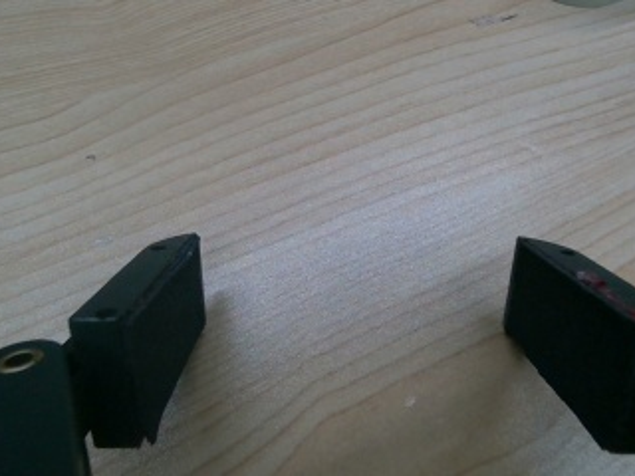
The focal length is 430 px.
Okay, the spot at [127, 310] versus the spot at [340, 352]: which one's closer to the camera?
spot at [127, 310]
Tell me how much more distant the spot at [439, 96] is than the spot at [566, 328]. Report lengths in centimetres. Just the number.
6.8
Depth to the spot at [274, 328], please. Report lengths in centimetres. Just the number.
10.6
